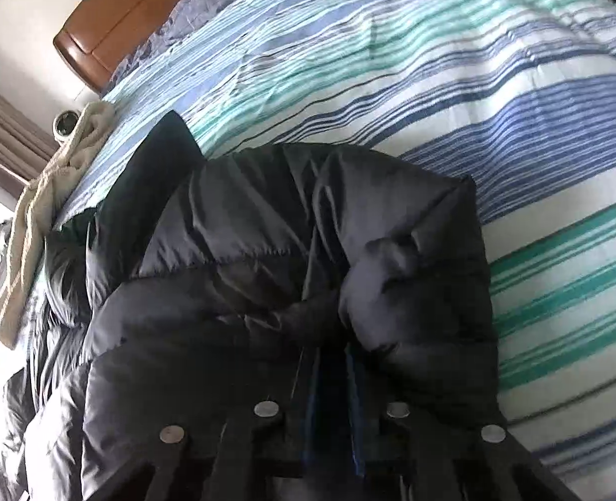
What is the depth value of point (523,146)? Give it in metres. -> 0.103 metres
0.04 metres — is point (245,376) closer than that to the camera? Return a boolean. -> False
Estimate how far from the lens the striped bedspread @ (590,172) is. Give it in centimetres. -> 8.3 centimetres
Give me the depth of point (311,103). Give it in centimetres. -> 19.8 centimetres
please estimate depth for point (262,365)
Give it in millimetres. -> 101 millimetres
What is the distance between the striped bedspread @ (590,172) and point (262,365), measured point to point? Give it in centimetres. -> 15.0 centimetres
